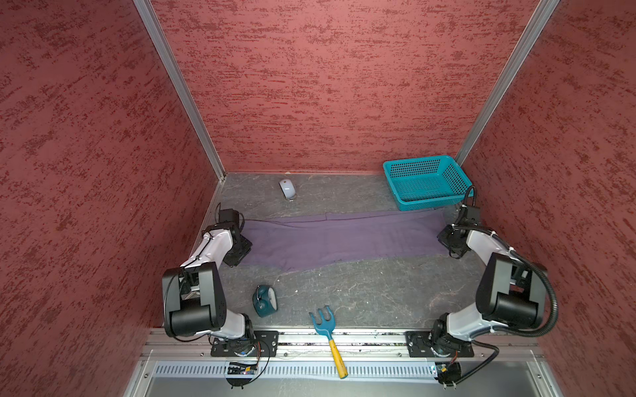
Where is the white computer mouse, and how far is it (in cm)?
(286, 185), 107.1 cm
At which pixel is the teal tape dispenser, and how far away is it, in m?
(265, 298), 0.768 m
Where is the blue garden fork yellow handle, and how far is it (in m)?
(327, 328), 0.766 m
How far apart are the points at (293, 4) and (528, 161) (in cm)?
90.3
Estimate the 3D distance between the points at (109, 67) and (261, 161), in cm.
66.6
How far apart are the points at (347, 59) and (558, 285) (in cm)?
95.8
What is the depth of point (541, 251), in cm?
75.2
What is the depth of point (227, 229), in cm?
64.2
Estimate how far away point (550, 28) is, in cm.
72.9
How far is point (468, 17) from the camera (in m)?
0.749
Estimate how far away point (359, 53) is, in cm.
81.8
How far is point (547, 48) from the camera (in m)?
0.738
